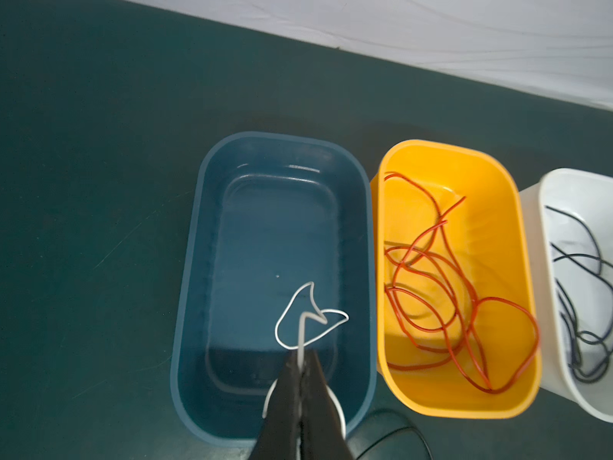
Input: So is the surface at x=428, y=382 further from the camera than 60 centimetres, would you say?
(a) Yes (b) No
Output: (b) No
Input: So is the surface at x=469, y=113 further from the camera than 20 centimetres, would you say?
(a) No (b) Yes
Output: (b) Yes
Input: So is the surface at x=376, y=318 further from the camera than 10 centimetres, would you say?
(a) No (b) Yes
Output: (b) Yes
Input: So is the surface at x=444, y=447 further from the camera than 20 centimetres, would you say?
(a) Yes (b) No
Output: (a) Yes
Input: So is the surface at x=505, y=300 further from the camera than 10 centimetres, would you say?
(a) No (b) Yes
Output: (b) Yes
Input: So is the surface at x=123, y=182 further from the camera than 10 centimetres, would you say?
(a) Yes (b) No
Output: (a) Yes
